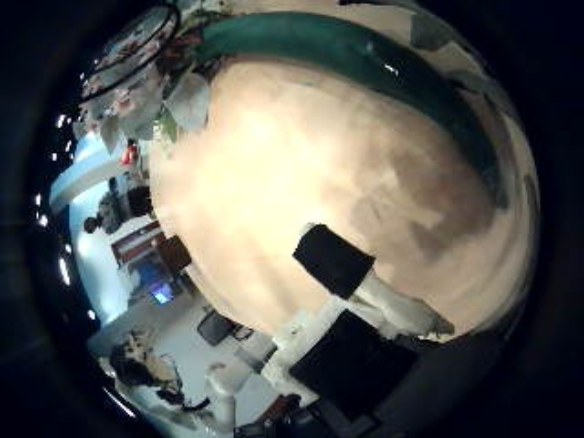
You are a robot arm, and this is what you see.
Input: Compare the depth of the surface at <219, 179> and the surface at <263, 104>; which is closer to the camera?
Output: That's the surface at <263, 104>.
Input: Measure how far the surface at <241, 196> and the surface at <318, 207> are from each other. No need to be exact.
Output: Close to 8 centimeters.
Input: How far does the camera sit from the surface at <384, 207>? No need to be exact.
Output: About 8 centimeters from the camera.
